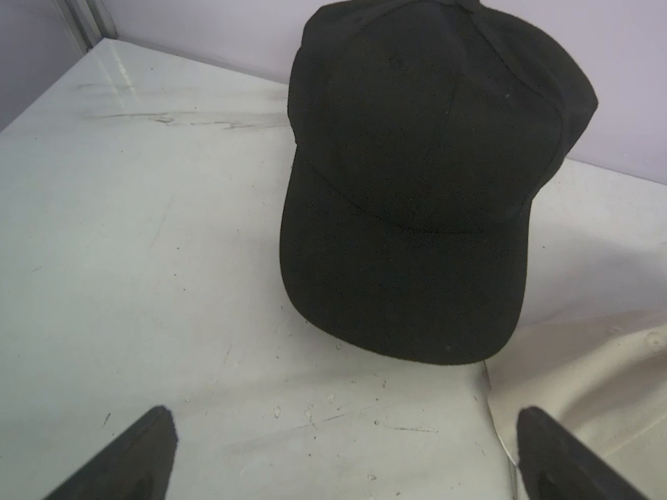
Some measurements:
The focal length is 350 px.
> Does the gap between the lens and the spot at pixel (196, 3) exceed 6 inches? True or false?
true
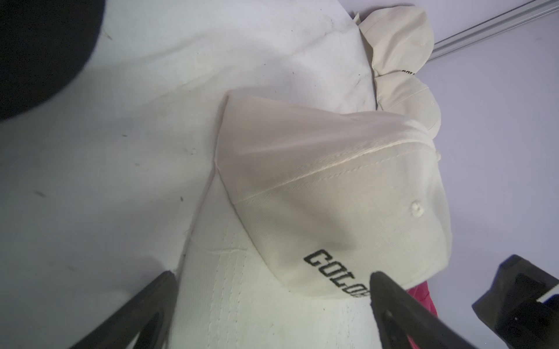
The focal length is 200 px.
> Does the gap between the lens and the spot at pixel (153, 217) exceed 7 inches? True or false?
false
